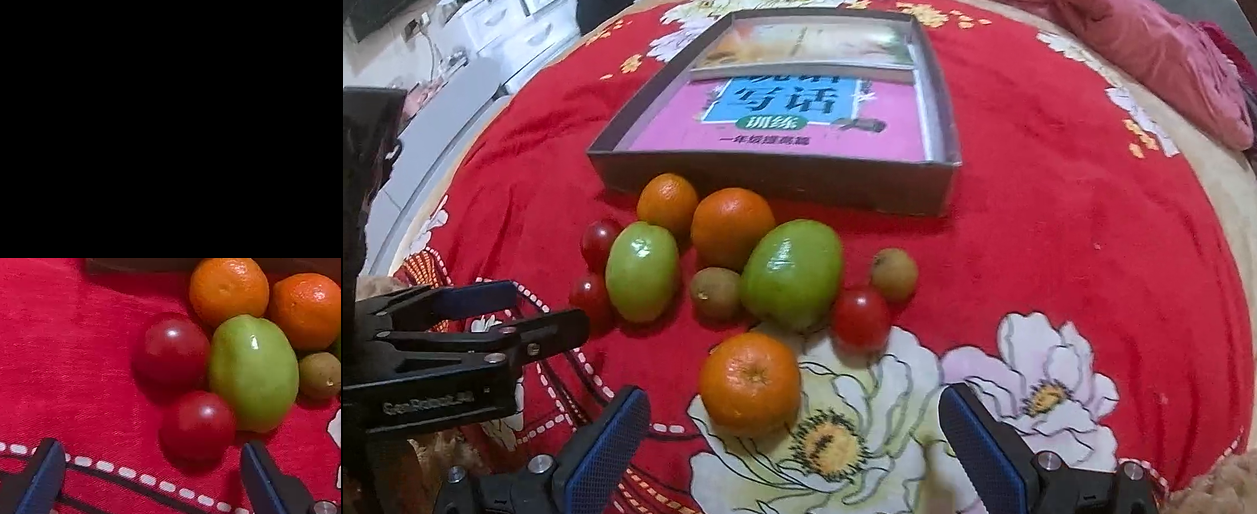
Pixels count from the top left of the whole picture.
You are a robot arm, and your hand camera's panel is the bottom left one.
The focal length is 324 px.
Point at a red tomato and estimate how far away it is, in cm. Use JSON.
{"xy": [197, 426], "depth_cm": 12.0}
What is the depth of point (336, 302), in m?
0.144
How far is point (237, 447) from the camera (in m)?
0.136
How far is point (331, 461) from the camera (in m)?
0.140
